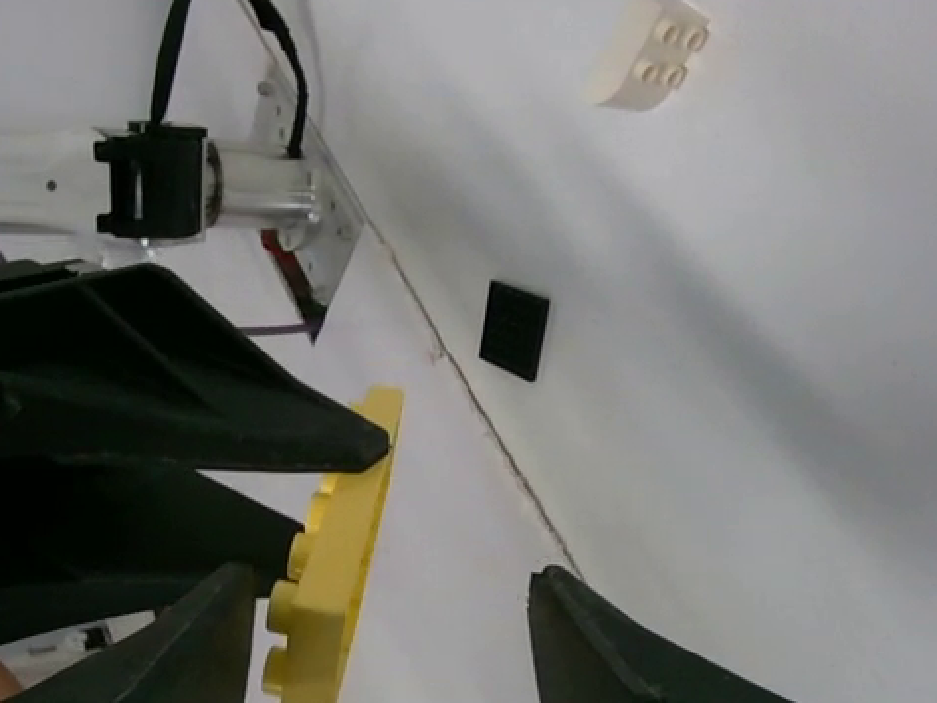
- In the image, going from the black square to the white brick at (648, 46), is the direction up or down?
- Up
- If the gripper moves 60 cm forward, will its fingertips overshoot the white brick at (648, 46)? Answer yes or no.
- Yes
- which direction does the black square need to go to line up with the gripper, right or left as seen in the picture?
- Left
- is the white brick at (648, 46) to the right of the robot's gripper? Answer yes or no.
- Yes
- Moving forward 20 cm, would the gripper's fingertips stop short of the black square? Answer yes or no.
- Yes
